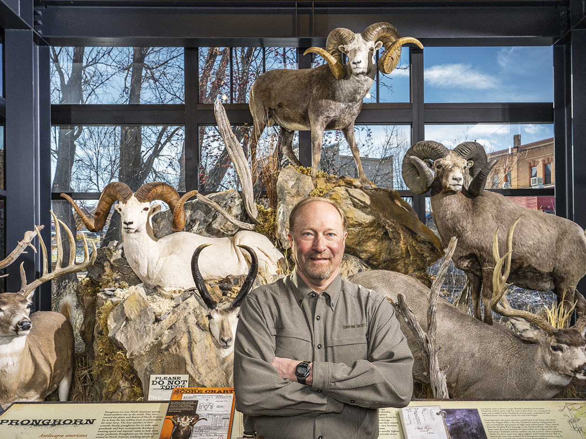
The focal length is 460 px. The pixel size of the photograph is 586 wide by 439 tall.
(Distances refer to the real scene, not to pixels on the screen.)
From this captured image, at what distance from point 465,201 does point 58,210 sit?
4.42 m

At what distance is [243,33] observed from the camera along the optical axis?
5.11 meters

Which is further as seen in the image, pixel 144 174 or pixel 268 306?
pixel 144 174

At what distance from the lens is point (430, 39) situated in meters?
5.15

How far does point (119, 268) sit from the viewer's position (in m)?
4.80

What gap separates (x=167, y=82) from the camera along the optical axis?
556cm

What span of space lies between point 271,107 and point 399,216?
178cm

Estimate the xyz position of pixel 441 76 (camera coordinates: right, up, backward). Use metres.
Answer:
(1.80, 1.73, -5.53)

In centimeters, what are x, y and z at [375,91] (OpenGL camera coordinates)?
(99, 154, -550)

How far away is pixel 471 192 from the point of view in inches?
166

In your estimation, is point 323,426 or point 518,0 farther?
point 518,0

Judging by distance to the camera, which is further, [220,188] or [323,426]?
[220,188]

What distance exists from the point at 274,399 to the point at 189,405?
141 cm

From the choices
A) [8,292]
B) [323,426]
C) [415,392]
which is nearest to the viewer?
[323,426]

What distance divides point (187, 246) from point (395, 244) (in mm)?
2035

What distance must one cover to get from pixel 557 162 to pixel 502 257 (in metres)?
2.71

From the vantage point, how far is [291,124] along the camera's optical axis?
494cm

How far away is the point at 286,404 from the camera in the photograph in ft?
5.75

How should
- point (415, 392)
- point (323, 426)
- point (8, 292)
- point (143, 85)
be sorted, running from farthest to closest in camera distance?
point (143, 85), point (8, 292), point (415, 392), point (323, 426)

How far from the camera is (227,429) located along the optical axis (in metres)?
2.82

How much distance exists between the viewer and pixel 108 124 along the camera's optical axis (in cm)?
551

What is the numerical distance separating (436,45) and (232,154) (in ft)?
8.97

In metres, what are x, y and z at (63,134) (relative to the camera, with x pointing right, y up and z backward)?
(-2.67, 0.99, -5.48)
